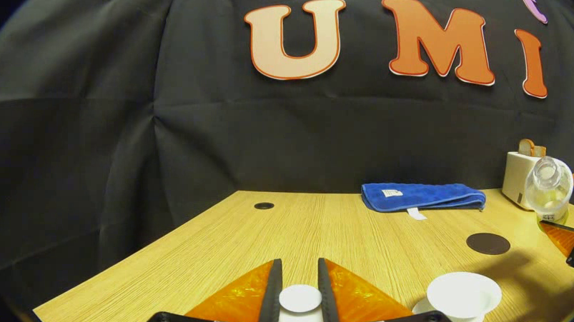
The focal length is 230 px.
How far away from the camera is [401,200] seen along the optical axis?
0.563 metres

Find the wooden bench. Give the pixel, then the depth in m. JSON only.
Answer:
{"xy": [325, 240], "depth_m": 0.430}

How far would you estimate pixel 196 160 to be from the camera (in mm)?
735

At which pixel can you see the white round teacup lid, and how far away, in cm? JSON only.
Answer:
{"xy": [299, 298], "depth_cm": 9.6}

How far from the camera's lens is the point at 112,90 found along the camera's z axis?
47.3 cm

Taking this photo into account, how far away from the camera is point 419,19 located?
1.610ft

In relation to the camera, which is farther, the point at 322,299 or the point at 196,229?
the point at 196,229

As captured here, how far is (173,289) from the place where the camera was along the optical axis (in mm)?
241

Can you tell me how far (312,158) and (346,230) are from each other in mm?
318

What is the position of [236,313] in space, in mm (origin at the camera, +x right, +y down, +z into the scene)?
(-23, 76, 79)

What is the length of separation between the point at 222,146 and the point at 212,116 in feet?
0.393

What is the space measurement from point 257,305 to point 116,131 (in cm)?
64.8

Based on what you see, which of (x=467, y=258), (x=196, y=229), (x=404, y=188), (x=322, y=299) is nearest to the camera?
(x=322, y=299)

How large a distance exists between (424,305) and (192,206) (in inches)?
30.24

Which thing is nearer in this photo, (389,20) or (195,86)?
(389,20)

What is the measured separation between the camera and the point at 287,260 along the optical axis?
35.0 centimetres

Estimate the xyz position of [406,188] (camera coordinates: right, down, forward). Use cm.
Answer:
(36.1, 9.5, 62.3)

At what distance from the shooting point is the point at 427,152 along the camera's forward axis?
60.8 cm

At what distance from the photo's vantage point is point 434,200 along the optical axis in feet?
1.730
